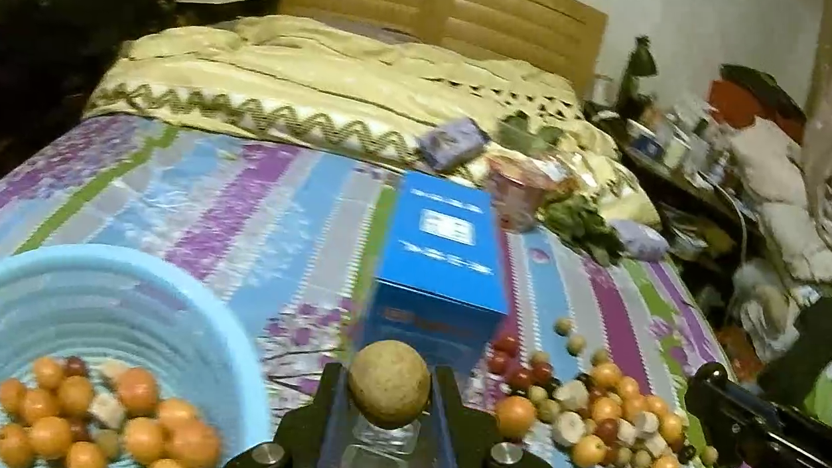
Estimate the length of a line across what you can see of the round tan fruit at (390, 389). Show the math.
Actual size ~ 2.7 cm
Edge pixels: (384, 340), (395, 429)
Size in the image = sqrt((395 - 384)**2 + (429 - 340)**2) = 90 px
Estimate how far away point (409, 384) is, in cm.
11.3
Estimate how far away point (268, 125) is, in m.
0.751
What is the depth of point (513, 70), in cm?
131.0
